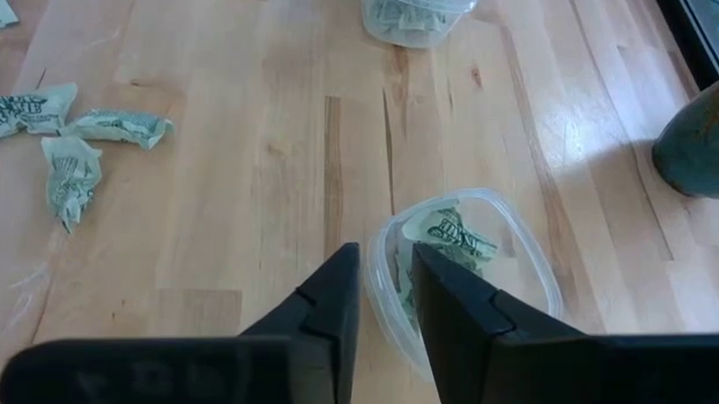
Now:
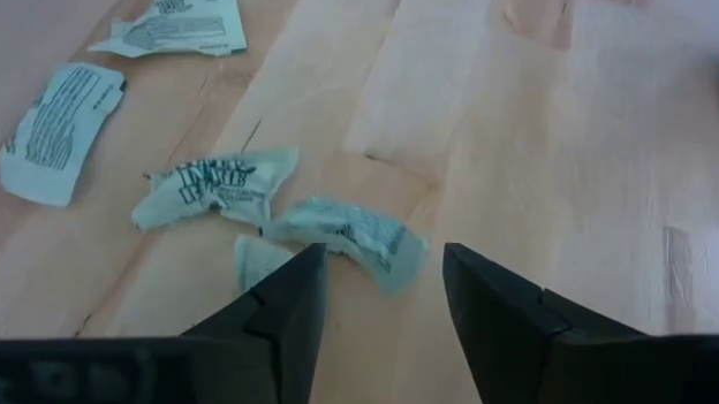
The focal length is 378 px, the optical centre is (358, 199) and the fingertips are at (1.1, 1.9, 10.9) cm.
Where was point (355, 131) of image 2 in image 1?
[121, 70]
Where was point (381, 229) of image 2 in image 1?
[142, 120]
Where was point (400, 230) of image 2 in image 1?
[157, 120]
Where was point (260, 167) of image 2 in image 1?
[51, 98]
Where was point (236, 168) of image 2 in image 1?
[31, 101]
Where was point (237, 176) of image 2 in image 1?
[34, 106]
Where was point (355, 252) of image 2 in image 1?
[128, 136]
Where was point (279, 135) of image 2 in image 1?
[62, 78]
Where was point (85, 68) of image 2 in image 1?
out of view
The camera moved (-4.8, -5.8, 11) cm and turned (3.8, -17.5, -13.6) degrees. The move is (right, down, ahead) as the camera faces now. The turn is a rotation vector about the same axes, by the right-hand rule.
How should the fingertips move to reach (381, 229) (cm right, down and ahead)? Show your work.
Match in image 1: (142, 120)
Lens distortion: small
Corrected for the turn = (142, 120) rotated by (-3.8, 17.5, 13.6) degrees = (295, 123)
Shift in y = 123 − 229 = -106 px
Pixels from centre = 123 − 199 = -76 px
Depth = (focal length × move down − pixels from centre × move ahead) ÷ shift = (378 × (-5.8) − (-76) × 11) ÷ (-106) = (-2192.4 − (-836)) ÷ (-106) = -1356.4 ÷ (-106) = 12.8 cm
Right of the camera = (x − centre x) × depth ÷ focal length = (381 − 358) × 12.8 ÷ 378 = 0.8 cm
Down from the camera = (y − centre y) × depth ÷ focal length = (229 − 199) × 12.8 ÷ 378 = 1.0 cm
From the fingertips = (right, down, depth) − fingertips = (0.8, 1.0, 12.8) − (1.1, 1.9, 10.9) = (-0.3, -0.9, 1.9) cm
Would closing now pinch that exact spot? no
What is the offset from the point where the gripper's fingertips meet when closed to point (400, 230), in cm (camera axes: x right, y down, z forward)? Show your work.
Match in image 1: (157, 120)
Lens distortion: small
Corrected for the turn = (157, 120) rotated by (-3.8, 17.5, 13.6) degrees = (307, 125)
Shift in y = 125 − 230 = -105 px
Pixels from centre = 125 − 199 = -74 px
Depth = (focal length × move down − pixels from centre × move ahead) ÷ shift = (378 × (-5.8) − (-74) × 11) ÷ (-105) = (-2192.4 − (-814)) ÷ (-105) = -1378.4 ÷ (-105) = 13.1 cm
Right of the camera = (x − centre x) × depth ÷ focal length = (400 − 358) × 13.1 ÷ 378 = 1.5 cm
Down from the camera = (y − centre y) × depth ÷ focal length = (230 − 199) × 13.1 ÷ 378 = 1.1 cm
From the fingertips = (right, down, depth) − fingertips = (1.5, 1.1, 13.1) − (1.1, 1.9, 10.9) = (0.4, -0.8, 2.2) cm
Would closing now pinch that exact spot? no
